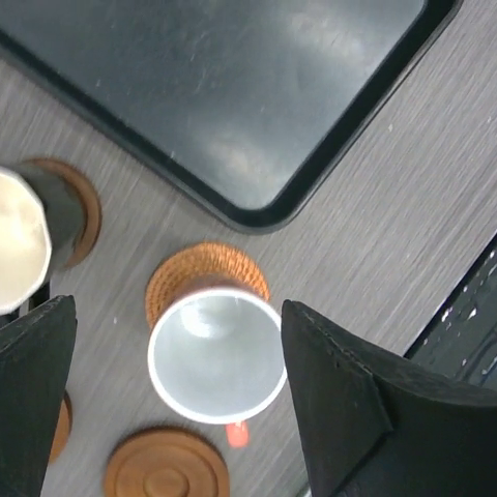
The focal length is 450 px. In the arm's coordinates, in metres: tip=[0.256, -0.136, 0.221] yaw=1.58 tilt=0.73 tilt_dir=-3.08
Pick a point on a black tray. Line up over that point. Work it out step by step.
Black tray: pixel (234, 88)
Going straight down, the gripper lands at: (193, 236)
Error right in the picture ≈ 0.031 m
Error up in the picture ≈ 0.112 m
Picture right, in the arm's axes = (cos(yaw), sin(yaw)) = (cos(1.58), sin(1.58)) = (-0.009, 1.000)
Picture up, in the arm's axes = (-sin(yaw), cos(yaw)) = (-1.000, -0.009)
Move = error right · picture right + error up · picture up = 0.031 · (-0.009, 1.000) + 0.112 · (-1.000, -0.009) = (-0.112, 0.030) m
Goal = tip + move = (0.256, -0.136) + (-0.112, 0.030) = (0.144, -0.106) m
Distance to move = √((-0.112)² + 0.030²) = 0.116 m
Lined up before the move (within 0.02 m)? 0.116 ≥ 0.02, so no
